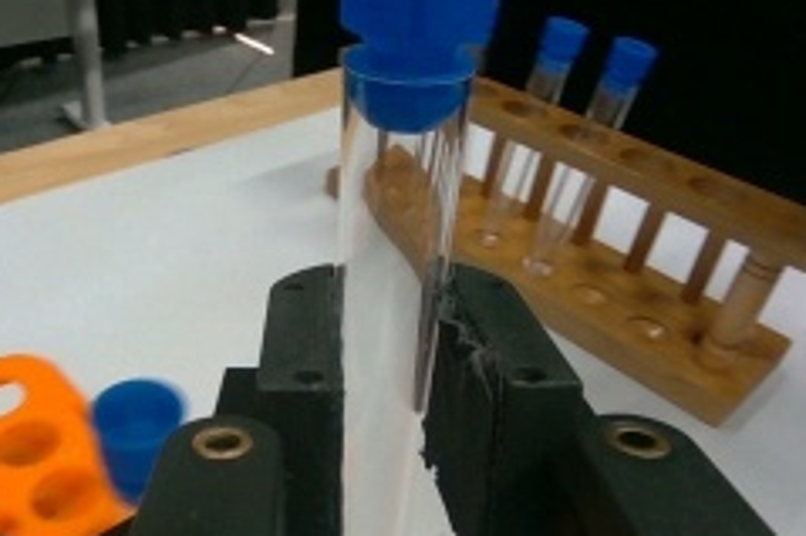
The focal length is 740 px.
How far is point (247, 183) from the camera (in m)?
0.434
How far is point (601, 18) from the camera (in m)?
1.027
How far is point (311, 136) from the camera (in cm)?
49.3
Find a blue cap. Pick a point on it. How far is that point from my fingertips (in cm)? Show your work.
Where the fingertips would meet: at (379, 353), depth ≈ 11.4 cm
Blue cap: at (139, 406), depth ≈ 12.6 cm
Forward = object depth − fingertip depth = 12.6 − 11.4 = 1.2 cm
Right of the fingertips ≈ -4.0 cm
Down from the fingertips ≈ 1.0 cm
Distance = √(forward² + right² + down²) = √(1.2² + (-4.0)² + 1.0²) = 4.3 cm
